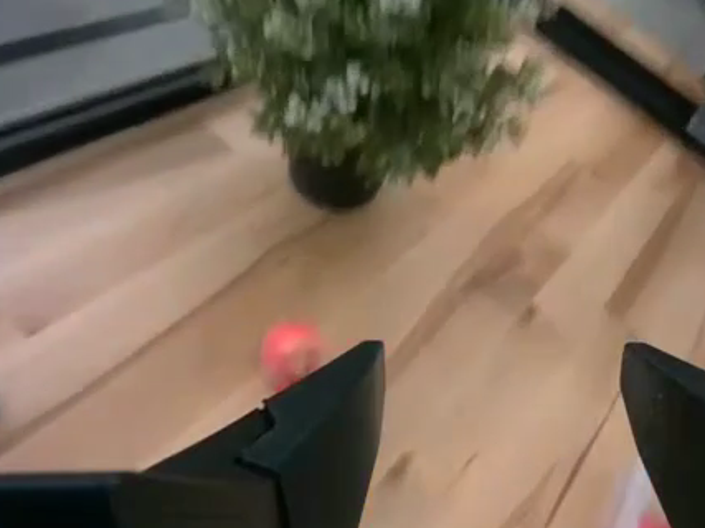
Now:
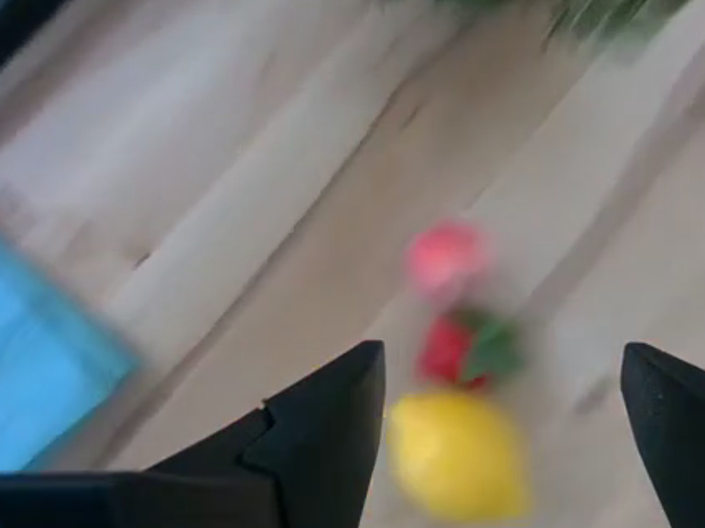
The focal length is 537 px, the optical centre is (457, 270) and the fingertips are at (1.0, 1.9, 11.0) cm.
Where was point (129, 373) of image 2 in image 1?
out of view
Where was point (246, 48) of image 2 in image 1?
[170, 207]
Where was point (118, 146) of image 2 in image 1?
[43, 253]
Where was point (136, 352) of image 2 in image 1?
out of view
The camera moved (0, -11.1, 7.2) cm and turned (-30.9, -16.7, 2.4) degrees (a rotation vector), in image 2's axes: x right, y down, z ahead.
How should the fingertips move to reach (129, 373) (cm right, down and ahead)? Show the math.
Match in image 1: out of view, so can't triangulate
Depth by eye ≈ 21.0 cm
Right of the camera ≈ -13.0 cm
Down from the camera ≈ 4.1 cm
From the fingertips = (right, down, depth) - fingertips = (-13.0, 4.1, 21.0) - (1.0, 1.9, 11.0) = (-14.0, 2.2, 10.0) cm
Would closing now pinch that exact spot? no
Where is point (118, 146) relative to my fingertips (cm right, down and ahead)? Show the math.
Match in image 1: (43, 253)
Lens distortion: small
Corrected for the turn = (43, 253) rotated by (30.9, 16.7, -2.4) degrees = (205, -28)
Parallax in y = -28 - 146 = -174 px
Pixels from centre = -28 - 270 = -298 px
Depth = (focal length × move down - pixels from centre × move ahead) / parallax = (537 × (-11.1) - (-298) × 7.2) / (-174) = (-5960.7 - (-2145.6)) / (-174) = -3815.1 / (-174) = 21.9 cm
Right of the camera ≈ -14.0 cm
Down from the camera ≈ -5.2 cm
From the fingertips = (right, down, depth) - fingertips = (-14.0, -5.2, 21.9) - (1.0, 1.9, 11.0) = (-15.0, -7.1, 10.9) cm
Would closing now pinch that exact spot? no
